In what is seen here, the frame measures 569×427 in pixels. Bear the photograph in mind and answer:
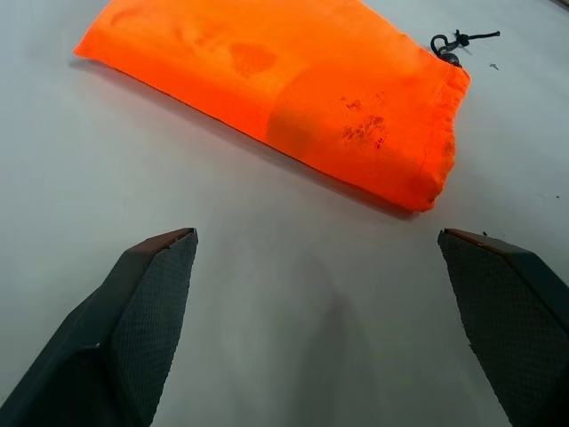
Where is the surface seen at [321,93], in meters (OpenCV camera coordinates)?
(0.017, -0.056, 0.160)

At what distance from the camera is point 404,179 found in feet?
0.492

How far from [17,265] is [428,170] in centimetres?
15.1

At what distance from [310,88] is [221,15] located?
6.4 cm

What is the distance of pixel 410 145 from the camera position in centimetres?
15.1

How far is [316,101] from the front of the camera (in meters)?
0.156

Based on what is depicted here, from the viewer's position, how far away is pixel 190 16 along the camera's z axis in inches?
6.68

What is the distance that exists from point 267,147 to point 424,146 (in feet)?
0.229

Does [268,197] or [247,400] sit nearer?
[247,400]

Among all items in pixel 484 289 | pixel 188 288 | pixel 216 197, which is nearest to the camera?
pixel 484 289

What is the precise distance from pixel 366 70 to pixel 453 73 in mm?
60

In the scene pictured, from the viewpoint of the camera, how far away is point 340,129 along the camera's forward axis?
150 mm

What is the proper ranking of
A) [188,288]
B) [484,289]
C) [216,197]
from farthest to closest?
[216,197] > [188,288] > [484,289]

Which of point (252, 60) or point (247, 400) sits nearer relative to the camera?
point (247, 400)

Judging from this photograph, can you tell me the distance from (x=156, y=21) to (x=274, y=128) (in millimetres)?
76

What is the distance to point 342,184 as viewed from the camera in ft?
0.508

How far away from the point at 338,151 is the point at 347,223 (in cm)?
3.3

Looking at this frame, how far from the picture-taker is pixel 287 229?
5.28 inches

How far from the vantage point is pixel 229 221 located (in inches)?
5.16

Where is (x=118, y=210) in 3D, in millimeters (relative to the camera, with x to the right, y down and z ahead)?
(-58, -2, 123)

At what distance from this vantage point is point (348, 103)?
161mm

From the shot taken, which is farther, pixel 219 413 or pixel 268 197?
pixel 268 197

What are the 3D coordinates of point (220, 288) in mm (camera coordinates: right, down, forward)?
(-21, 23, 114)
